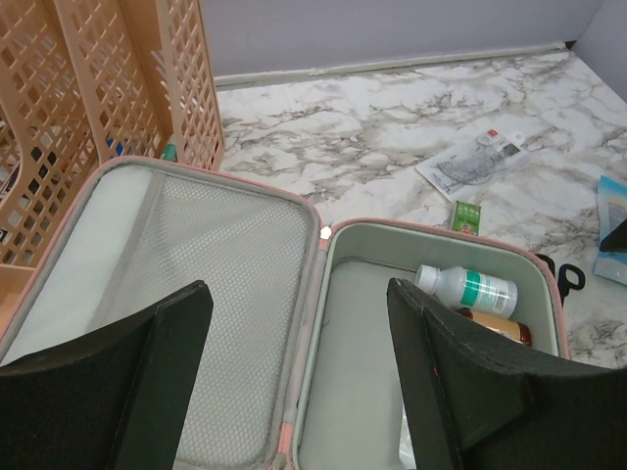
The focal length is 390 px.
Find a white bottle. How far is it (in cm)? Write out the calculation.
Location: (460, 288)
Endpoints: (416, 277), (515, 302)
Span in the image = sqrt((515 - 416)^2 + (302 - 277)^2) = 102 px
True span: about 10.2 cm
Depth = focal length * true span / span in the image = 390 * 10.2 / 102 = 39.0 cm
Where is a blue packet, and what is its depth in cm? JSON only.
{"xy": [610, 264], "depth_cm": 47.4}
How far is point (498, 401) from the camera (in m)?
0.062
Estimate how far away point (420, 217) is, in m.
0.501
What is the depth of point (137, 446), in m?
0.087
